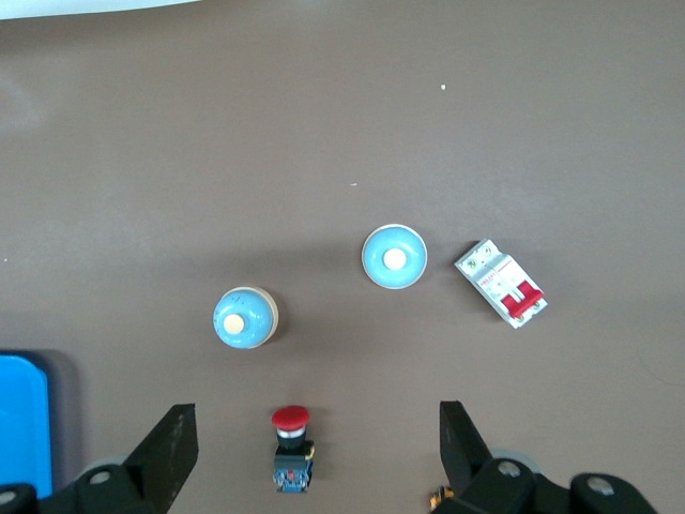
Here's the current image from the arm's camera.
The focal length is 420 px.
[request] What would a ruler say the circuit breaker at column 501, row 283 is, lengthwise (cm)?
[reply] About 8 centimetres.
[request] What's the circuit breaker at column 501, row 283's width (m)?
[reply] About 0.04 metres.
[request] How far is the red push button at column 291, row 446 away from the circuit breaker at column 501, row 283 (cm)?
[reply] About 26 centimetres.
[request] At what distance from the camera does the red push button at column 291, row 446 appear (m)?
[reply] About 0.41 metres.
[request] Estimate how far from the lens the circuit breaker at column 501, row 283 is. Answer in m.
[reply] About 0.34 metres.
